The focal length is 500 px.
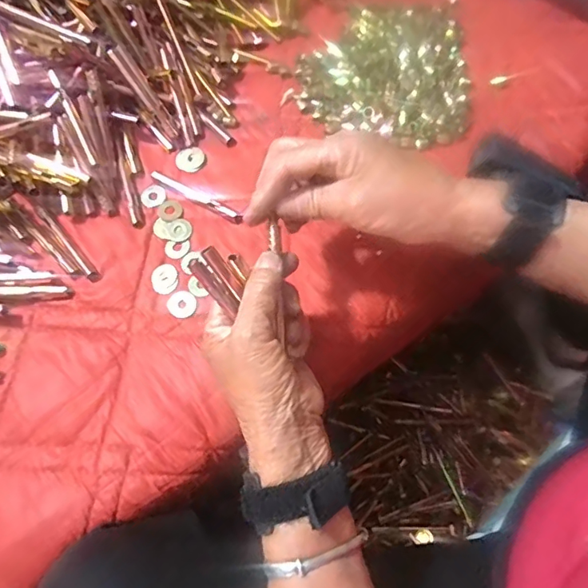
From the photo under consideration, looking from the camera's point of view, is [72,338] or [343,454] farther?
[343,454]

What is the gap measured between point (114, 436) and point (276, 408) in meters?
0.150

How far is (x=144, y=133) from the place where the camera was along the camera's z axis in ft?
1.547

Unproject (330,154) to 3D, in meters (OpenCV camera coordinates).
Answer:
(0.022, -0.086, 0.309)

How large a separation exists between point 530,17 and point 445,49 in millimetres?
101

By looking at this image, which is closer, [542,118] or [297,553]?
[297,553]

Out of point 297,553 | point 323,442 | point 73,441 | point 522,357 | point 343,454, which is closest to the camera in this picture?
point 297,553

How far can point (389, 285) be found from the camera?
414 millimetres

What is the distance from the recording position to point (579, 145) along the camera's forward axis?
45.4 centimetres

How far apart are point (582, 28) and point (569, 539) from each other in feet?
1.487

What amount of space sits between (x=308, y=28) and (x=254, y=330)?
14.18 inches

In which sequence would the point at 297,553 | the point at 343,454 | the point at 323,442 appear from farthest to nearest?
the point at 343,454, the point at 323,442, the point at 297,553

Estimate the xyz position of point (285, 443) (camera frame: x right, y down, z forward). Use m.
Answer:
(-0.005, 0.089, 0.298)

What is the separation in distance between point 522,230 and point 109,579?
1.069ft

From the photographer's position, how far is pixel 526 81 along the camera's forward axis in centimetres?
46.4

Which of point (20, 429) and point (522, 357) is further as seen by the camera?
point (522, 357)

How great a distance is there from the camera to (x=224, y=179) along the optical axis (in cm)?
45.1

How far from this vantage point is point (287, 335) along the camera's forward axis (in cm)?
33.7

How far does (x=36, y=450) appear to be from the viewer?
375 millimetres

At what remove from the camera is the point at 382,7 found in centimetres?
51.1

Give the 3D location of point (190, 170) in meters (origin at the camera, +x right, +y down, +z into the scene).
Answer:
(-0.095, -0.113, 0.459)

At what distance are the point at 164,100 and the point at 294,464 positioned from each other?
0.346m

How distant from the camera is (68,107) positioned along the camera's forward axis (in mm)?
430
